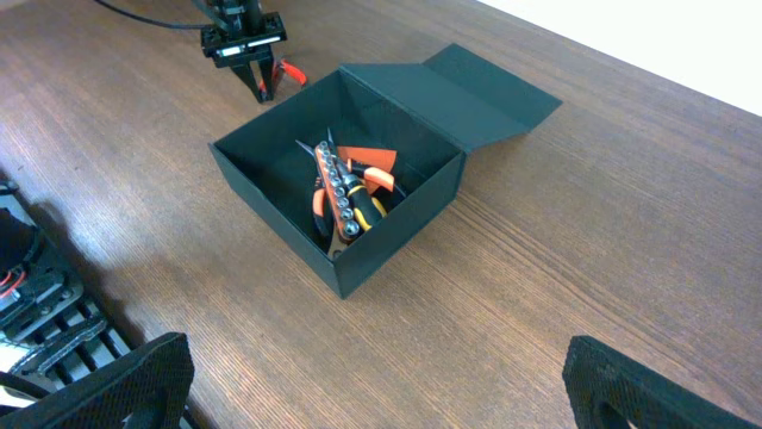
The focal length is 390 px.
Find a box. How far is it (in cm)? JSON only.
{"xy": [437, 107], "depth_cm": 46.3}
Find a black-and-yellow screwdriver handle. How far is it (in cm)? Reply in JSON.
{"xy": [369, 209], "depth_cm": 40.2}
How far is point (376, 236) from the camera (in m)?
0.35
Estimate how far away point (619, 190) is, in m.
0.47
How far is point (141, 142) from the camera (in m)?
0.52
